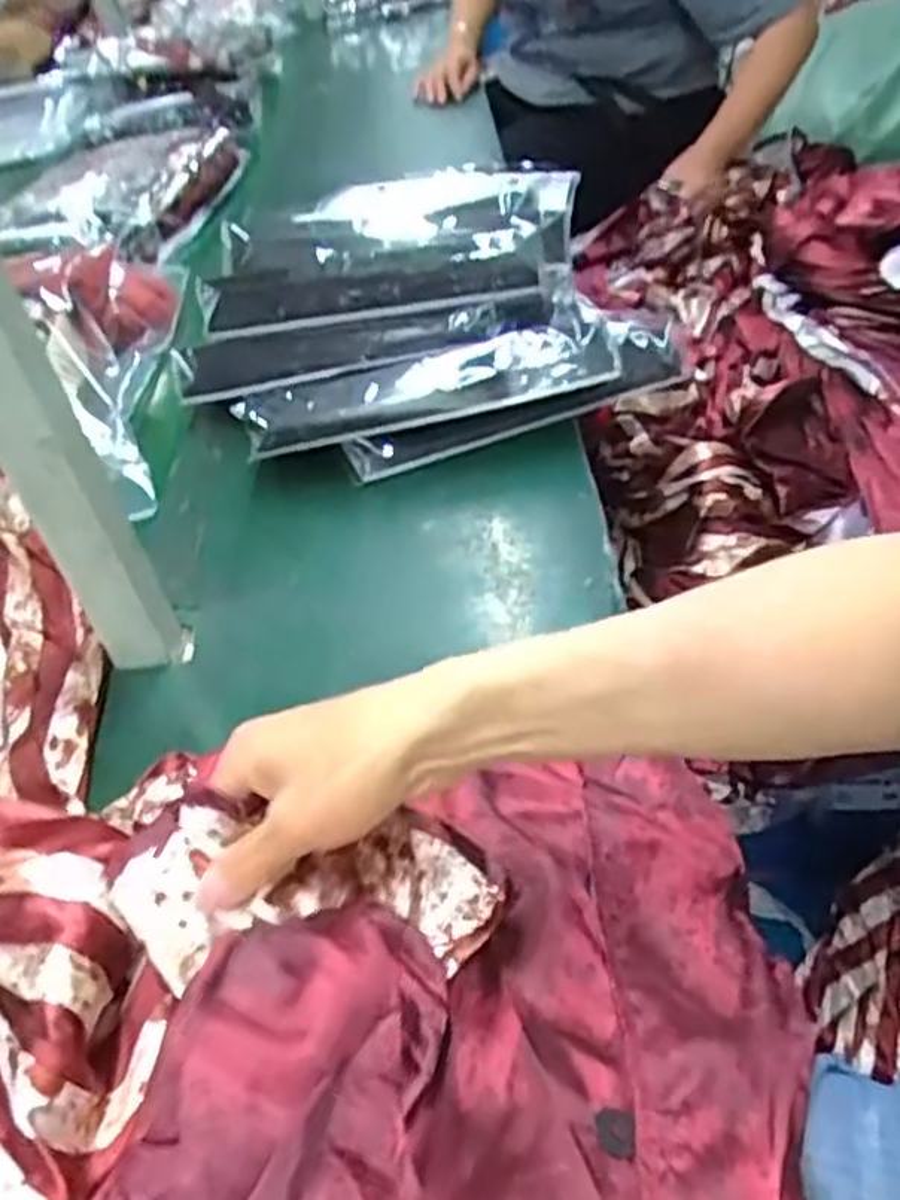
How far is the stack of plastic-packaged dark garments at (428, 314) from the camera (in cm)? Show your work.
Edges: (188, 403), (596, 322)
Actual size ≈ 35.2 cm
Size in pixels = √((596 - 188)² + (403 - 322)²) = 416 px
Focal length ≈ 940 px
Depth = focal length × actual size / size in pixels = 940 × 35.2 / 416 = 79.5 cm
